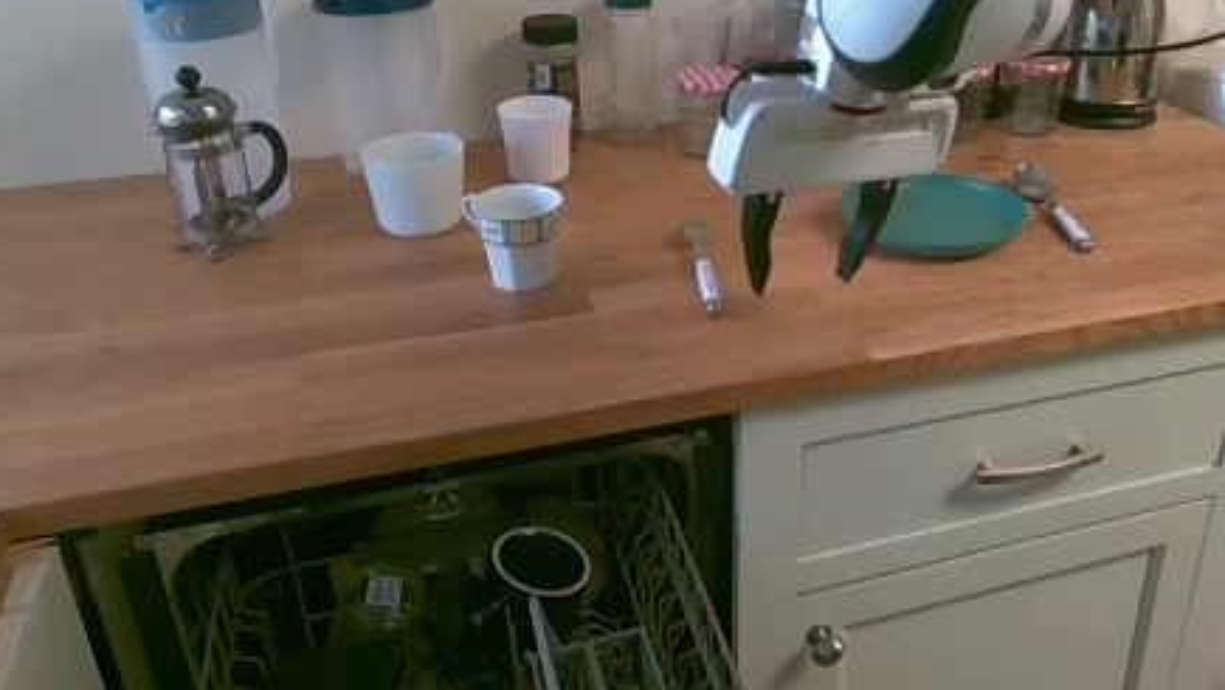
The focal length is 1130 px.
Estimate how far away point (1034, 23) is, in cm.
68.8
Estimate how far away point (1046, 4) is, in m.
0.687
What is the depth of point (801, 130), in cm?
80.3
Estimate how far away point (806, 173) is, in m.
0.823
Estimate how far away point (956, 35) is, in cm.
63.0
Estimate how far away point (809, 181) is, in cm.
82.9
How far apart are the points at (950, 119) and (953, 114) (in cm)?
0.6
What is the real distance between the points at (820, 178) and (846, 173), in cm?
2.2
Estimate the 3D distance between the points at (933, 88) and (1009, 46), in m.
0.132
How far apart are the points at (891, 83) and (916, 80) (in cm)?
1.5
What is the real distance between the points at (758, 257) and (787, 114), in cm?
12.6
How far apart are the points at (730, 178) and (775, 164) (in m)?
0.036
